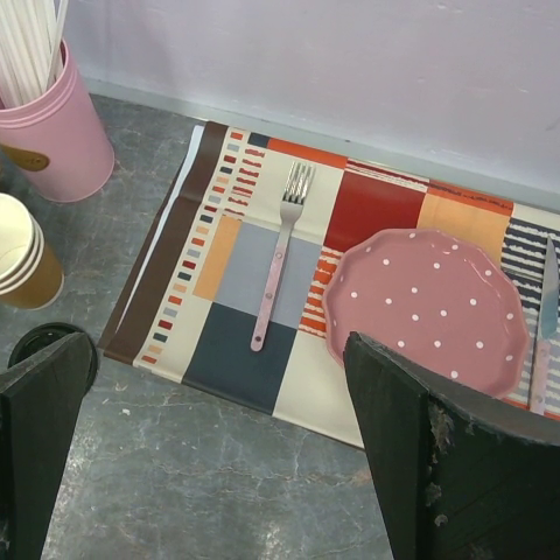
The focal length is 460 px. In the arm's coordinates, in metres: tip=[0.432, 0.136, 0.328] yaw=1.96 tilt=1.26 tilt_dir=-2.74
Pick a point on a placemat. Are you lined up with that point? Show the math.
Placemat: pixel (235, 351)
Where the gripper would land if lowered vertically: (229, 428)
Gap right in the picture ≈ 0.006 m
Gap up in the picture ≈ 0.073 m
Picture right, in the arm's axes = (cos(yaw), sin(yaw)) = (cos(1.96), sin(1.96)) = (-0.379, 0.925)
Picture up, in the arm's axes = (-sin(yaw), cos(yaw)) = (-0.925, -0.379)
Move = gap right * picture right + gap up * picture up = 0.006 * (-0.379, 0.925) + 0.073 * (-0.925, -0.379) = (-0.070, -0.022) m
Goal = tip + move = (0.432, 0.136) + (-0.070, -0.022) = (0.362, 0.114) m
Length of the move = sqrt((-0.070)^2 + (-0.022)^2) = 0.073 m
Lined up (within 0.02 m)? 0.073 >= 0.02, so no
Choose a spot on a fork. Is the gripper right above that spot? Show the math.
Fork: pixel (275, 261)
Where the gripper would land if lowered vertically: (229, 428)
Gap right in the picture ≈ 0.051 m
Gap up in the picture ≈ 0.166 m
Picture right, in the arm's axes = (cos(yaw), sin(yaw)) = (cos(1.96), sin(1.96)) = (-0.379, 0.925)
Picture up, in the arm's axes = (-sin(yaw), cos(yaw)) = (-0.925, -0.379)
Move = gap right * picture right + gap up * picture up = 0.051 * (-0.379, 0.925) + 0.166 * (-0.925, -0.379) = (-0.173, -0.016) m
Goal = tip + move = (0.432, 0.136) + (-0.173, -0.016) = (0.259, 0.120) m
Length of the move = sqrt((-0.173)^2 + (-0.016)^2) = 0.174 m
Lined up (within 0.02 m)? 0.174 >= 0.02, so no
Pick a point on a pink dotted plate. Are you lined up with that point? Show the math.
Pink dotted plate: pixel (429, 306)
Where the gripper would land if lowered vertically: (229, 428)
Gap right in the picture ≈ 0.203 m
Gap up in the picture ≈ 0.113 m
Picture right, in the arm's axes = (cos(yaw), sin(yaw)) = (cos(1.96), sin(1.96)) = (-0.379, 0.925)
Picture up, in the arm's axes = (-sin(yaw), cos(yaw)) = (-0.925, -0.379)
Move = gap right * picture right + gap up * picture up = 0.203 * (-0.379, 0.925) + 0.113 * (-0.925, -0.379) = (-0.181, 0.145) m
Goal = tip + move = (0.432, 0.136) + (-0.181, 0.145) = (0.251, 0.281) m
Length of the move = sqrt((-0.181)^2 + 0.145^2) = 0.232 m
Lined up (within 0.02 m)? 0.232 >= 0.02, so no
